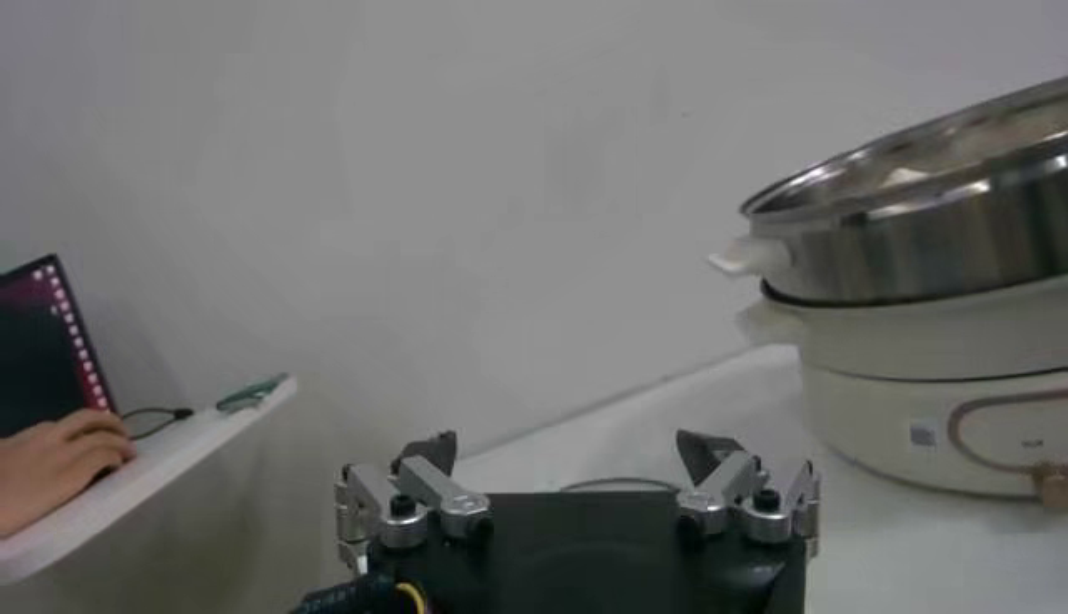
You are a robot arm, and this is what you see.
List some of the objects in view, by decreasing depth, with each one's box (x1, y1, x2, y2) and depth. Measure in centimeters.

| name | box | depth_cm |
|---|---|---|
| black laptop | [0, 255, 115, 437] | 72.5 |
| green object | [215, 374, 289, 414] | 60.5 |
| white electric cooker | [711, 78, 1068, 509] | 31.8 |
| stainless steel steamer pot | [711, 78, 1068, 307] | 28.8 |

